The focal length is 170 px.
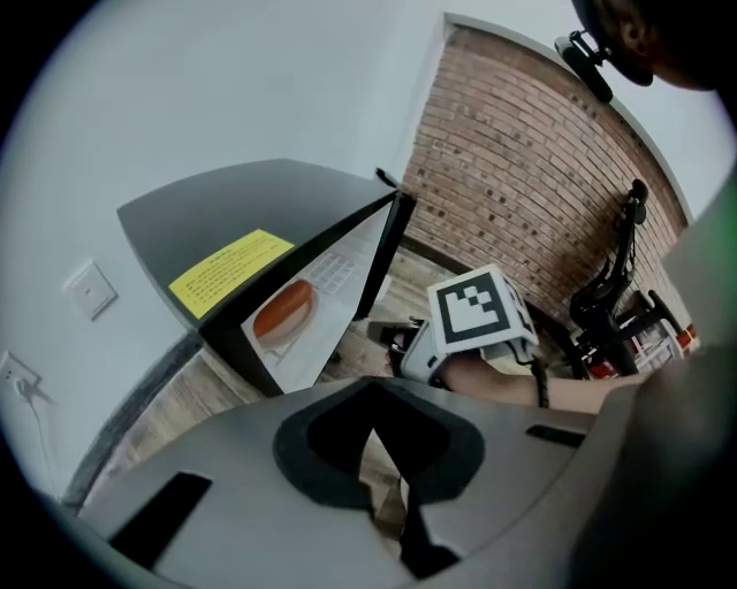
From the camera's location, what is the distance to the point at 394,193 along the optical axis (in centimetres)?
33.2

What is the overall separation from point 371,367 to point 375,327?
0.377 m

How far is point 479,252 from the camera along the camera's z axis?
97.9cm

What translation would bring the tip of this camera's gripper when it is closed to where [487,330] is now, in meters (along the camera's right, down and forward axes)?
(0.075, -0.027, 0.000)

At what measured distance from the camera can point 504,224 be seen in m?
0.818

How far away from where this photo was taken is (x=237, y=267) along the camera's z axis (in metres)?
0.093

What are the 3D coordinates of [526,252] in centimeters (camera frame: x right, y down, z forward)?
(93.8, -25.2, 83.8)

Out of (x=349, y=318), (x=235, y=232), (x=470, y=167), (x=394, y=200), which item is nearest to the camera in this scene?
(x=235, y=232)

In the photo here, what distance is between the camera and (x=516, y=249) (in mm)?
858

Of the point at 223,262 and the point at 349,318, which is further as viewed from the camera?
the point at 349,318

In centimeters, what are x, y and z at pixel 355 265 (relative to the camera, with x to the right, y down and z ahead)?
(-4.7, -8.1, 48.5)

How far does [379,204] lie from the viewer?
26.6cm

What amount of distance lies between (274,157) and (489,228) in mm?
1078

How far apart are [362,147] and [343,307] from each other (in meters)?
0.751

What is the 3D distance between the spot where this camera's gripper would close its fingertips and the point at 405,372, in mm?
42

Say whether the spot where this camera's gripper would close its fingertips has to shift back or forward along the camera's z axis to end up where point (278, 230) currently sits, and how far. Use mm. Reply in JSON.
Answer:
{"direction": "forward", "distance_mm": 20}

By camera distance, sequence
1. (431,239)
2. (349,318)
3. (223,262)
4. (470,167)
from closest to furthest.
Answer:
1. (223,262)
2. (349,318)
3. (470,167)
4. (431,239)

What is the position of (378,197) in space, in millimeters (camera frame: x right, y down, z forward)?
(10, -160, 265)

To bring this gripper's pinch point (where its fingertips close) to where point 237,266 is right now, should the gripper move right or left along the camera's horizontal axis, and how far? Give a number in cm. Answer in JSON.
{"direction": "left", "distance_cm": 9.3}

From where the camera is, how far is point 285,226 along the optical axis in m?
0.137

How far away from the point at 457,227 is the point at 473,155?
0.412 metres

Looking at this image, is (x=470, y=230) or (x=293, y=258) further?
(x=470, y=230)

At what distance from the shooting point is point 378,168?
0.567m

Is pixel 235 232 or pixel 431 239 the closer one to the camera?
pixel 235 232

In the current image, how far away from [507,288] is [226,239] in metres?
0.219

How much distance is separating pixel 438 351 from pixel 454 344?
0.045 feet

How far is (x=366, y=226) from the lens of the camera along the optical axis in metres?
0.406
